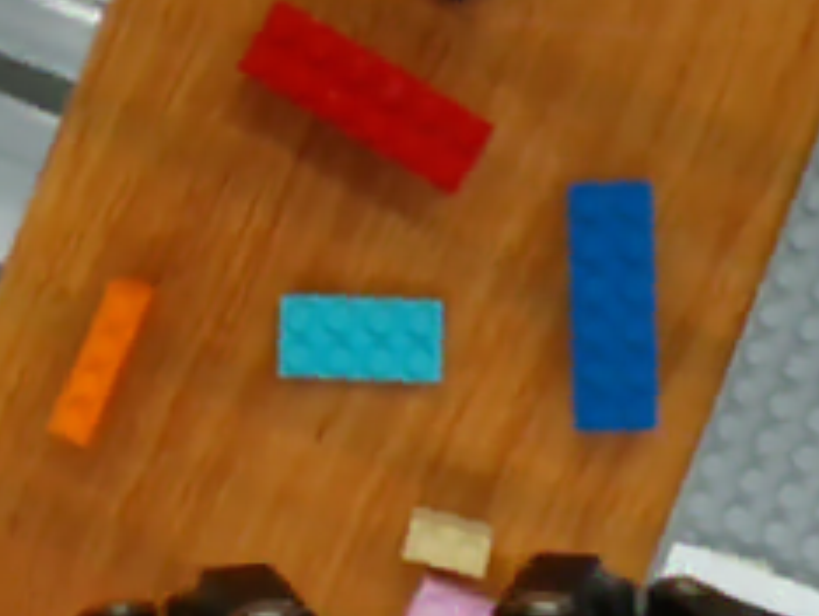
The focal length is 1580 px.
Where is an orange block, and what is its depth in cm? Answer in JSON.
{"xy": [78, 407], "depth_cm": 31.9}
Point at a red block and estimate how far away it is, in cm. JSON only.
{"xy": [306, 57], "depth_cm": 30.7}
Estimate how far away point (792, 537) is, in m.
0.328
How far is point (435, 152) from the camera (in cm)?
30.9
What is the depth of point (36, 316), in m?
0.322
